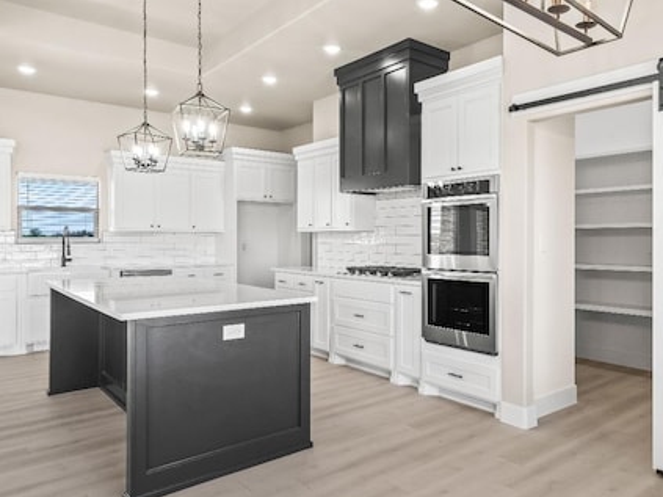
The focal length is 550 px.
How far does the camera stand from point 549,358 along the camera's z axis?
387cm

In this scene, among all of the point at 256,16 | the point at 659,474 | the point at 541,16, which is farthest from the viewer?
the point at 256,16

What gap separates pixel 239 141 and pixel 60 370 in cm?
456

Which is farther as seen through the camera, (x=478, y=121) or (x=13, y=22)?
(x=13, y=22)

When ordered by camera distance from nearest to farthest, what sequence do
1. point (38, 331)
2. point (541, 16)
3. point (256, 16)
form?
point (541, 16)
point (256, 16)
point (38, 331)

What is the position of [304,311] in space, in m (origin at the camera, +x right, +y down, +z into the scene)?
(-0.15, 0.38, 3.32)

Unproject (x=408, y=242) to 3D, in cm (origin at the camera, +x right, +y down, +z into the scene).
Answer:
(81, -7, 563)

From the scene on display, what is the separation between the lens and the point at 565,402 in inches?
157

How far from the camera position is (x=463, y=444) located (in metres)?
3.33

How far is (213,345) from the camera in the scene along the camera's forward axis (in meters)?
3.03

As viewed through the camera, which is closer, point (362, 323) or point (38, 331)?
point (362, 323)

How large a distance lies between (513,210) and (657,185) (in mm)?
1031

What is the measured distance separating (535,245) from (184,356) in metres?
2.36

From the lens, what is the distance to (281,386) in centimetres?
327

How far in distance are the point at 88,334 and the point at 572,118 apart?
4276 millimetres

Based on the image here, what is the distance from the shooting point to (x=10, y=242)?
669cm

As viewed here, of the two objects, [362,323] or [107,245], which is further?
[107,245]

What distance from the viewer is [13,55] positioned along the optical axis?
5530 millimetres

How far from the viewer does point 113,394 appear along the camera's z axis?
13.5ft

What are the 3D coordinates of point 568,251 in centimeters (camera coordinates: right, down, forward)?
(179, 2, 398)

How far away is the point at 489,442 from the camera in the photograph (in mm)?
3337

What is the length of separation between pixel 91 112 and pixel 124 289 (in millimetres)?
4103

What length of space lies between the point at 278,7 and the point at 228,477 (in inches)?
145
